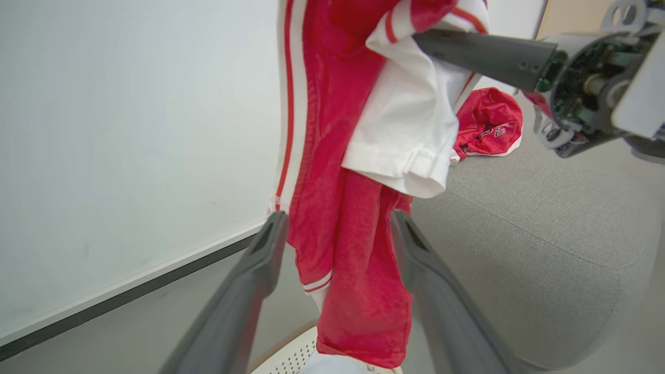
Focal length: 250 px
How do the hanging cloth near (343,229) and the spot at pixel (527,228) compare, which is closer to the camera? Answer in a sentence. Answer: I'd say the hanging cloth near (343,229).
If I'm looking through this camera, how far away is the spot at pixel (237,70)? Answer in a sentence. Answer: It's about 57.0 cm away.
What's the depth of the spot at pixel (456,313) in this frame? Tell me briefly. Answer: Around 6.2 cm.
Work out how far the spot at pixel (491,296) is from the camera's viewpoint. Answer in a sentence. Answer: Its depth is about 43.9 cm.
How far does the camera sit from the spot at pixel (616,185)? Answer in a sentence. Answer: The spot at pixel (616,185) sits about 41.6 cm away.
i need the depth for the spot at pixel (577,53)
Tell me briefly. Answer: Close to 10.8 cm.
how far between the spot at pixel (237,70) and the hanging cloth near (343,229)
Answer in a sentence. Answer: That's roughly 54.7 cm.
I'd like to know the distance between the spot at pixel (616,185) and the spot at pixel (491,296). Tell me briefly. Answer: 29.1 cm
